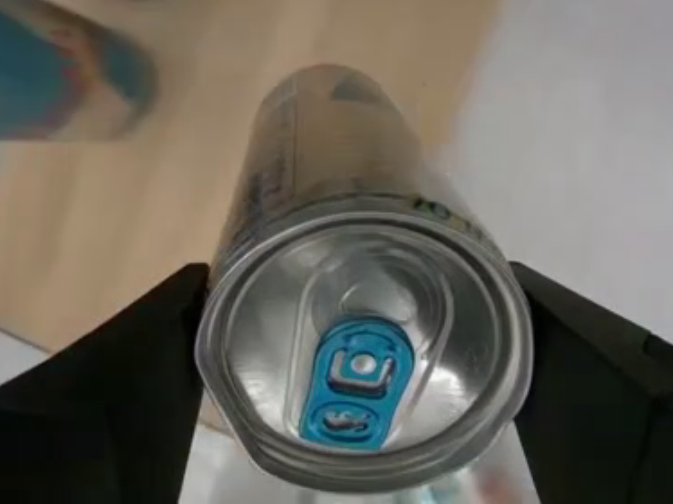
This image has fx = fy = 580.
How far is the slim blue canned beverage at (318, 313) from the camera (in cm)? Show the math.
Physical size ≈ 4.7 cm
Opposite edges: (207, 394), (464, 208)
Size in pixels = √((464 − 207)² + (394 − 208)²) = 317 px
Depth = focal length × physical size / size in pixels = 580 × 4.7 / 317 = 8.6 cm
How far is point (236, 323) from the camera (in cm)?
8.5
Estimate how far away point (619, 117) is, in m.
0.282
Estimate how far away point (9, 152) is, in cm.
28.3
